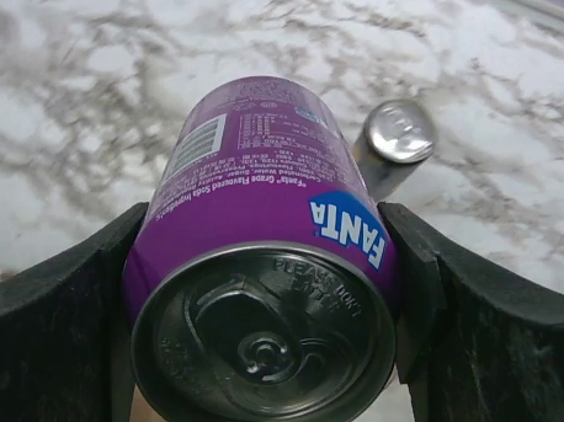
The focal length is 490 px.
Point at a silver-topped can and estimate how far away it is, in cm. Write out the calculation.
Position in the image: (397, 138)
Endpoints: (366, 119), (414, 169)
Span in pixels = sqrt((414 - 366)^2 + (169 - 119)^2) = 69 px
Real span: about 5.3 cm
Depth = focal length * real span / span in pixels = 490 * 5.3 / 69 = 37.6 cm
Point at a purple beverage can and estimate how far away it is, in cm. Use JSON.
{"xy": [260, 276], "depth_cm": 9.3}
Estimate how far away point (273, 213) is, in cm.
9.7
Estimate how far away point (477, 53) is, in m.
0.56
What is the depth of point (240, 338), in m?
0.10
